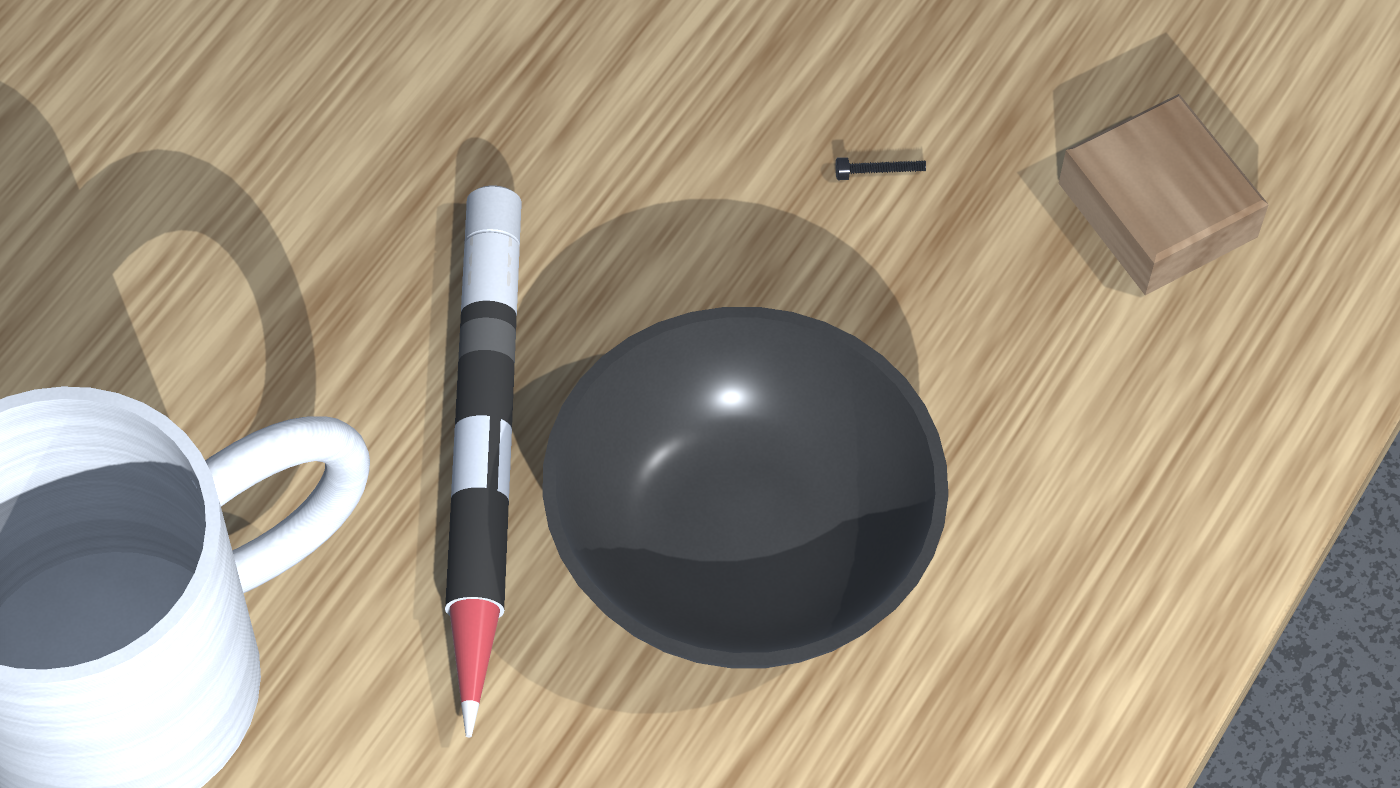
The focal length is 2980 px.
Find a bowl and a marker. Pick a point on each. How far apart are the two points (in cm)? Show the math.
Bowl: at (745, 486), depth ≈ 70.5 cm
Marker: at (482, 436), depth ≈ 69.9 cm
Difference across the image ≈ 6.3 cm
Depth difference = 70.5 - 69.9 = 0.6 cm
Straight-line distance = √(difference across the image² + depth difference²) = √(6.3² + 0.6²) = 6.3 cm
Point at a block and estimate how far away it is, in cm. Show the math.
Position in the image: (1162, 194)
Edges: (1112, 127), (1214, 259)
Span in pixels = √((1214 - 1112)² + (259 - 127)²) = 167 px
Physical span ≈ 4.1 cm
Depth = focal length · physical span / span in pixels = 2980 · 4.1 / 167 = 73.2 cm
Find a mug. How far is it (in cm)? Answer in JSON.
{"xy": [122, 568], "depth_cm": 69.1}
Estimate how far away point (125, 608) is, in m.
0.686
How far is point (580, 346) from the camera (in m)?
0.728
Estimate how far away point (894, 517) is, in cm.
69.2
